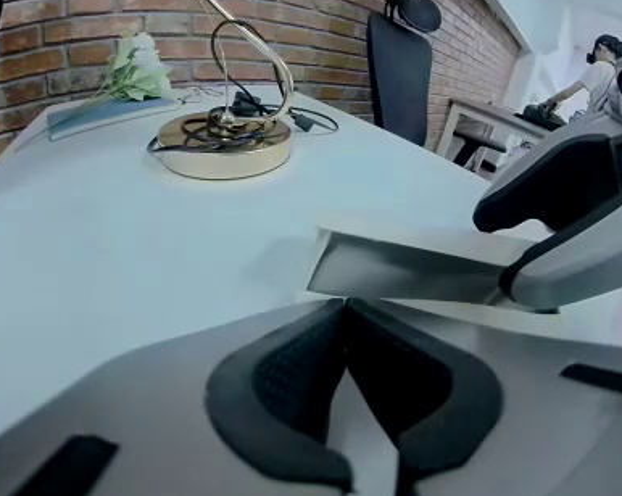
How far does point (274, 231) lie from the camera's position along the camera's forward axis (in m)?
0.178

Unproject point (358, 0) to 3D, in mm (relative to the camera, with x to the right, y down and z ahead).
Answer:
(137, -818, 531)

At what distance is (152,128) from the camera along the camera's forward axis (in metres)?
0.287

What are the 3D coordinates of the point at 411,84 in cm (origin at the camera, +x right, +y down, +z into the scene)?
(35.0, -56.5, 67.1)

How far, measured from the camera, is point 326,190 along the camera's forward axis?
0.222 meters

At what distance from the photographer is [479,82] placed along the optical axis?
1.266m

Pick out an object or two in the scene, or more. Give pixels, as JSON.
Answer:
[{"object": "case", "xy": [422, 268]}]

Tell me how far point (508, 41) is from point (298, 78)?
2.096m

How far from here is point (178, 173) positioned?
0.215 m

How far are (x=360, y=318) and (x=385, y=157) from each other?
10.32 inches

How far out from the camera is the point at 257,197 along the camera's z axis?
8.05 inches

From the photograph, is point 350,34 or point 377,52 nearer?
point 377,52

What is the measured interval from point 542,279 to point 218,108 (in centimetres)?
30.5

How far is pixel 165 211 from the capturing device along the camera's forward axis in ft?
0.581

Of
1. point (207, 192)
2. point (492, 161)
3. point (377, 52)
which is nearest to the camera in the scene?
point (207, 192)

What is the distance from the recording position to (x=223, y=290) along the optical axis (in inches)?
5.43

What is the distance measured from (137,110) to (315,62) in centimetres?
58.8

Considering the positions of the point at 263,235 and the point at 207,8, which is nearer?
the point at 263,235
